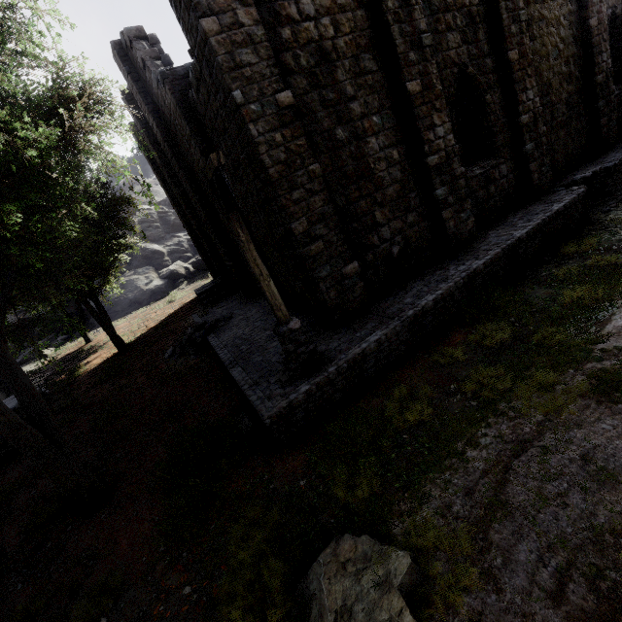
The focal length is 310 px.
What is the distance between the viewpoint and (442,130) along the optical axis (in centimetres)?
921

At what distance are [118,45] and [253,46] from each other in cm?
1174

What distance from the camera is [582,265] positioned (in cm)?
778

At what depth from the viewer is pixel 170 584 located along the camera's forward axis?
4.69 m

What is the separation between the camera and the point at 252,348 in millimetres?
10273

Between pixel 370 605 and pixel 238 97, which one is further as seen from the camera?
pixel 238 97

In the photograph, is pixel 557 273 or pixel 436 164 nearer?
pixel 557 273

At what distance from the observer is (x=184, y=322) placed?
19000 millimetres

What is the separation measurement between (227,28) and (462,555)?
9.65m

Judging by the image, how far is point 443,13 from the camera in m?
9.11

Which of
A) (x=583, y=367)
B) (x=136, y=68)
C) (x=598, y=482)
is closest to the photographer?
(x=598, y=482)

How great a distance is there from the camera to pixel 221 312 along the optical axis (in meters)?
17.3

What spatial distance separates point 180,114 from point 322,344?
9433mm

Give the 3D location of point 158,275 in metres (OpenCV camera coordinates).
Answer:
(-15.63, -3.64, 31.95)

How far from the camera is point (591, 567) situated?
303 cm

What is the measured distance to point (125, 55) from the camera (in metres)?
13.9

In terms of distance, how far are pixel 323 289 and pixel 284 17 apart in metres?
6.37

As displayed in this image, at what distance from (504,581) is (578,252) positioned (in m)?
9.12

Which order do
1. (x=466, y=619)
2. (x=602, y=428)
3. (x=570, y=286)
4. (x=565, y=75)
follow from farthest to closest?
(x=565, y=75)
(x=570, y=286)
(x=602, y=428)
(x=466, y=619)

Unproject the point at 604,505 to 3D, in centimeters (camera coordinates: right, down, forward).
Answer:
(316, 210, 335)

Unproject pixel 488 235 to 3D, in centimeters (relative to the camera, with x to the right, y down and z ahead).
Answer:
(591, -251, 1037)

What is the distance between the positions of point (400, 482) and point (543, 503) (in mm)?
1692
